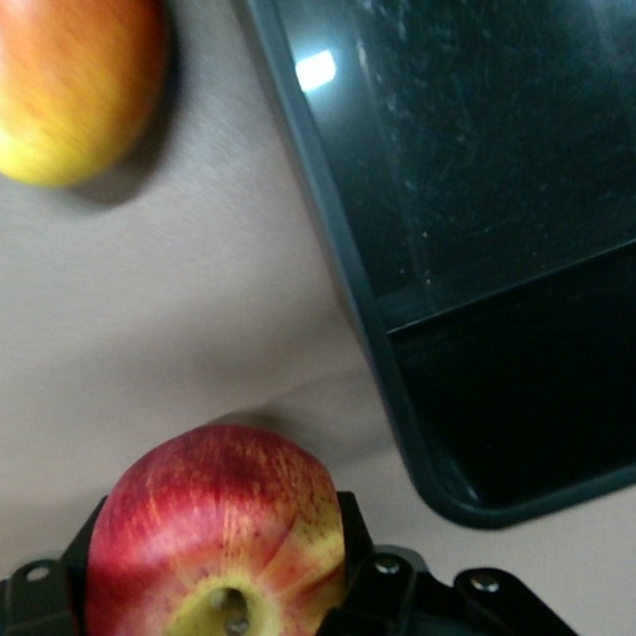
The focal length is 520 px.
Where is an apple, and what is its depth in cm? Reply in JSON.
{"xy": [217, 542], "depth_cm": 11.8}
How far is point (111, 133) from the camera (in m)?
0.133
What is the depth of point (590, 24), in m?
0.160
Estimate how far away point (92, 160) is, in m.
0.136
